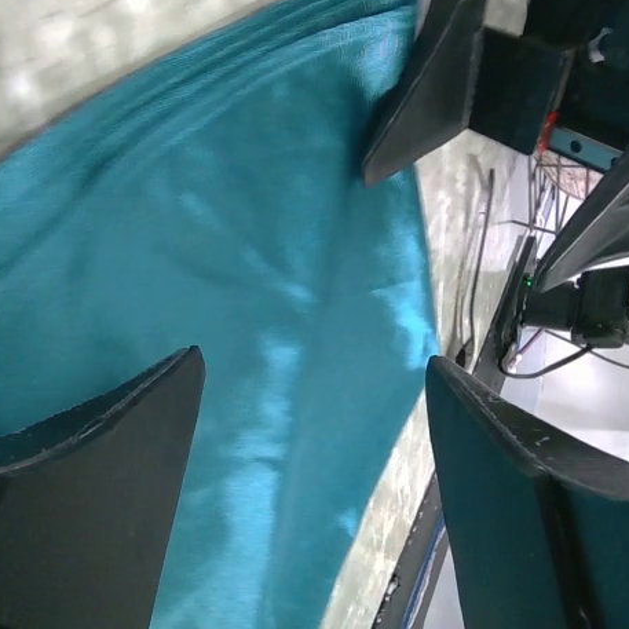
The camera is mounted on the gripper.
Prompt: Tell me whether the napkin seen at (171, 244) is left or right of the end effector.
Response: Left.

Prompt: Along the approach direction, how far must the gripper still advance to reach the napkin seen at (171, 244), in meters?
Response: Around 0.029 m.

